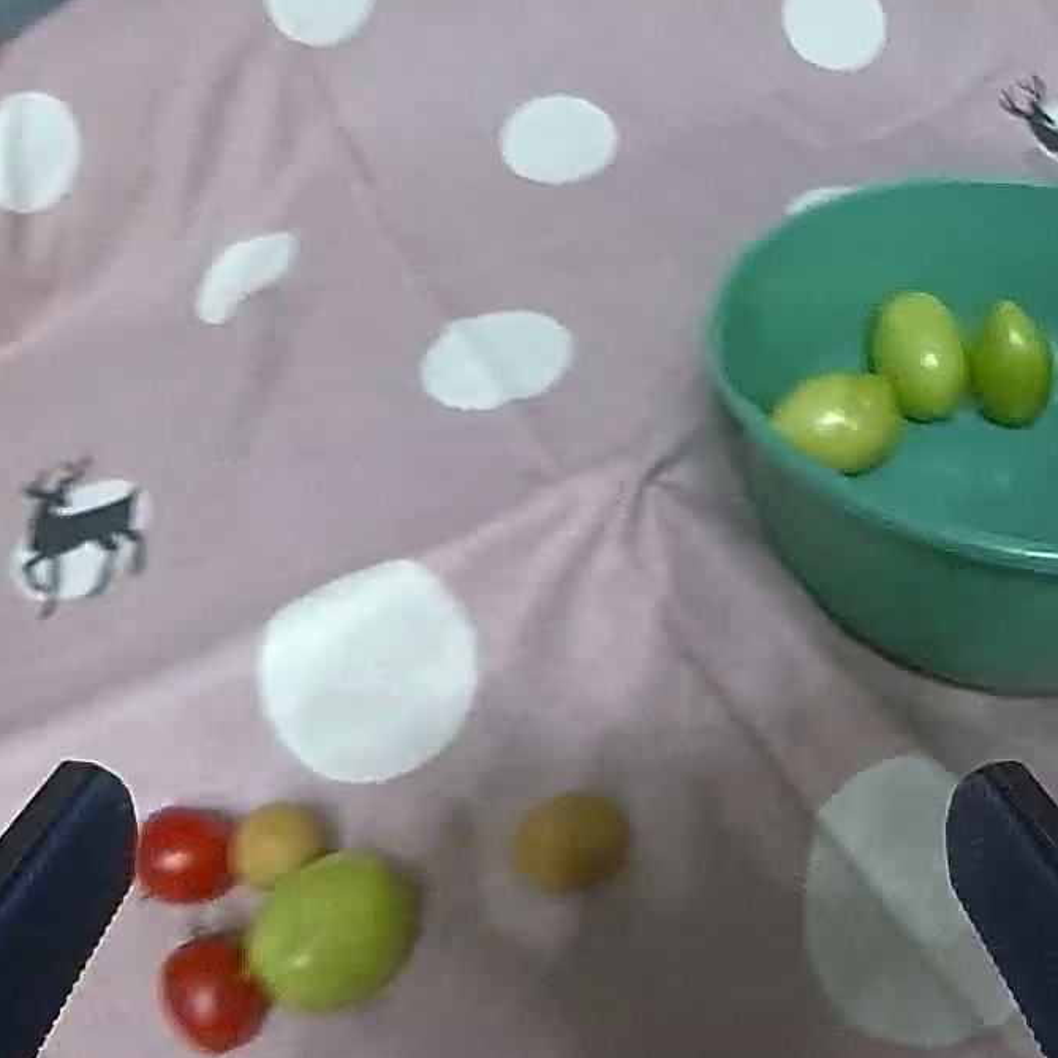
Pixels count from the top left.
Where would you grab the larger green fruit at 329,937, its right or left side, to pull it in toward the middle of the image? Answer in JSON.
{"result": "right"}
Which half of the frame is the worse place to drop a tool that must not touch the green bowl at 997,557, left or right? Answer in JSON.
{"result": "right"}
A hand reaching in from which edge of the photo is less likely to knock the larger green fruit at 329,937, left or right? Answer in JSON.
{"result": "right"}
